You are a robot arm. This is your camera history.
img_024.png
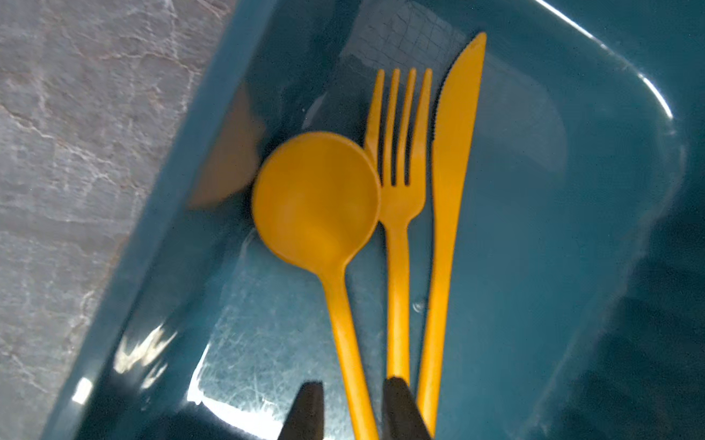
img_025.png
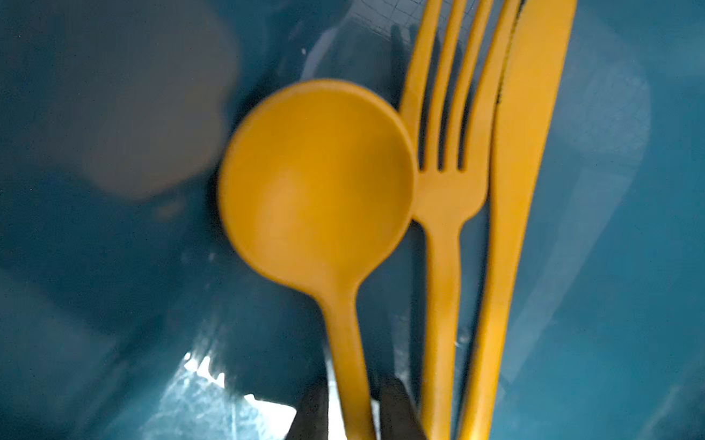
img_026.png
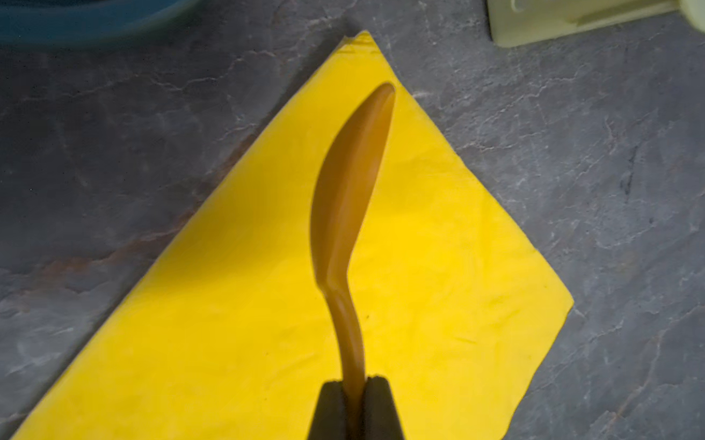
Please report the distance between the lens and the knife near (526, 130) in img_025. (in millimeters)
~86 mm
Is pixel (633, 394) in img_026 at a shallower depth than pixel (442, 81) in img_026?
no
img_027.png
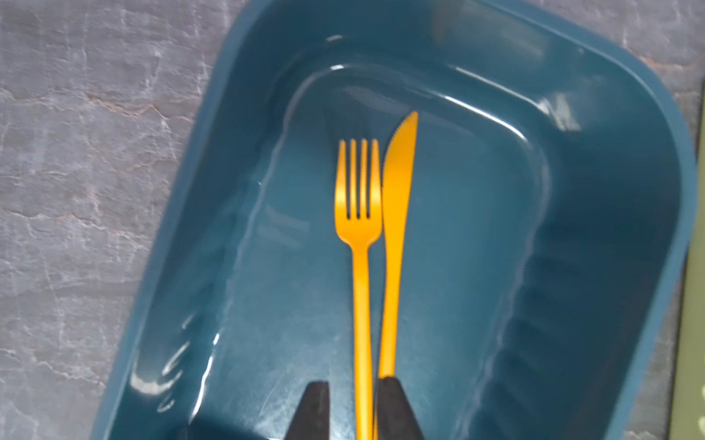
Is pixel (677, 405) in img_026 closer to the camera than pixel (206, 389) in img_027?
no
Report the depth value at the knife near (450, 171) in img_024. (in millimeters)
~128 mm
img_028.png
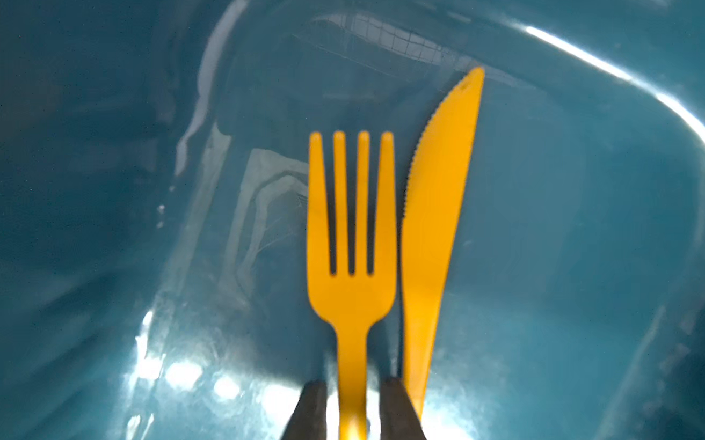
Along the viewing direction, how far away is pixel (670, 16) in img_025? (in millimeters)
~83 mm
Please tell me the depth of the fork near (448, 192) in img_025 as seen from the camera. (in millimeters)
~87 mm
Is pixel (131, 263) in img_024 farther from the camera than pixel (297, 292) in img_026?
no
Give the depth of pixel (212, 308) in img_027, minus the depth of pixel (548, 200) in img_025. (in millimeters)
80 mm
